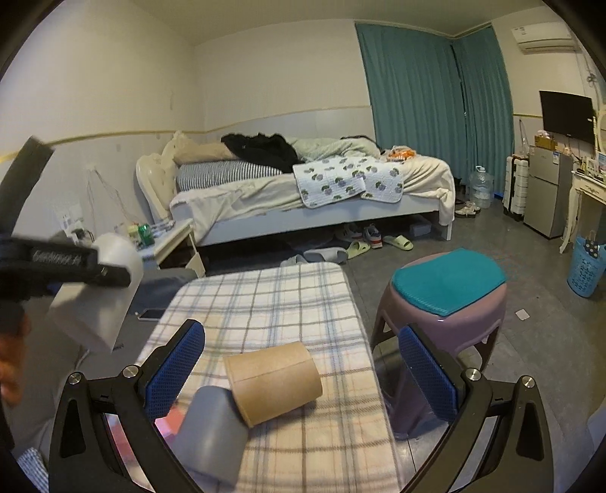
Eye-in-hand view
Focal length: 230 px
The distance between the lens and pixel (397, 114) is 8.0 feet.
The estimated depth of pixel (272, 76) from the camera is 7.3 feet.
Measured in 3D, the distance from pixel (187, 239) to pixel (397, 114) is 9.3 feet.
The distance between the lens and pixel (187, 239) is 4.4 feet.
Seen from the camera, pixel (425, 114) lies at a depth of 7.9 feet.
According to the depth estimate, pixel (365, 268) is 4.6 feet from the camera.
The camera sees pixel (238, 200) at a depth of 4.5 feet.
